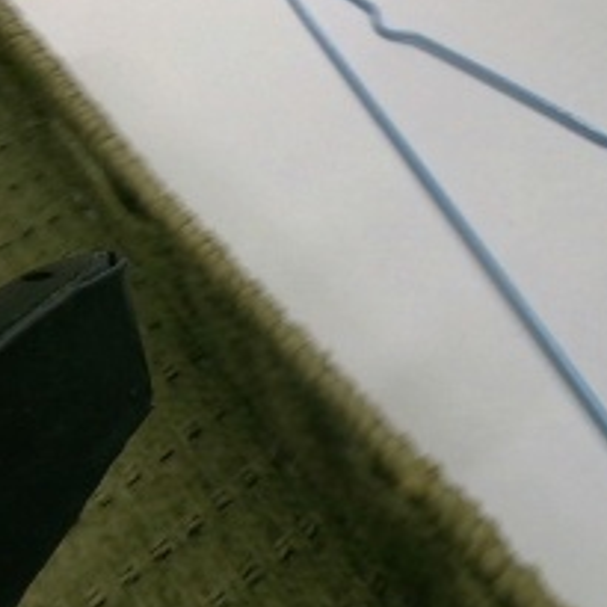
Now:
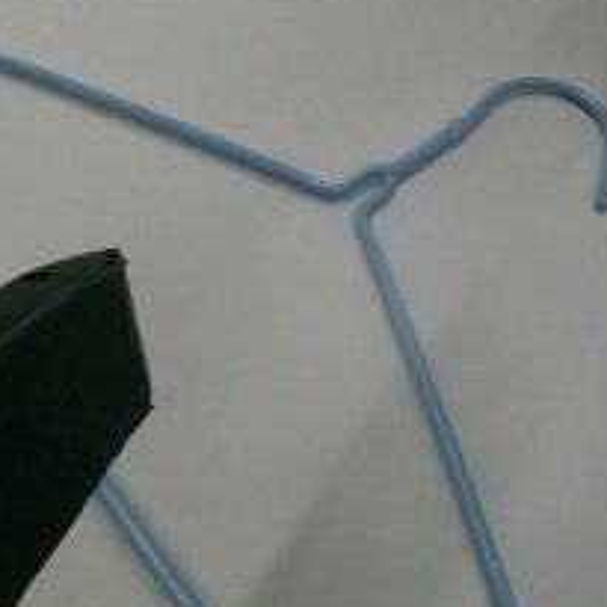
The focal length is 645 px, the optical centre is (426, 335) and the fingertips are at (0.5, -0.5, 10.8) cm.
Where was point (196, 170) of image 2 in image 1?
[527, 117]
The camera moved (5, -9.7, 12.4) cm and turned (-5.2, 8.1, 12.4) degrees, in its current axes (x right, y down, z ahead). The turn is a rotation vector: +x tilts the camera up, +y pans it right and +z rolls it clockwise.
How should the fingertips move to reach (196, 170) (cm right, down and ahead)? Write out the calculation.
Same point in image 1: (527, 117)
Lens distortion: small
Corrected for the turn = (527, 117) rotated by (5.2, -8.1, -12.4) degrees = (381, 44)
Parallax in x = 381 - 196 = 185 px
Pixels from centre = 381 - 426 = -45 px
Depth = (focal length × move right - pixels from centre × move ahead) / parallax = (645 × 5 - (-45) × 12.4) / 185 = (3225 - (-558)) / 185 = 3783 / 185 = 20.4 cm
Right of the camera = (x - centre x) × depth / focal length = (196 - 426) × 20.4 / 645 = -7.3 cm
Down from the camera = (y - centre y) × depth / focal length = (170 - 335) × 20.4 / 645 = -5.2 cm
Offset = (right, down, depth) - fingertips = (-7.3, -5.2, 20.4) - (0.5, -0.5, 10.8) = (-7.8, -4.7, 9.6) cm
Would closing now pinch that exact spot? no
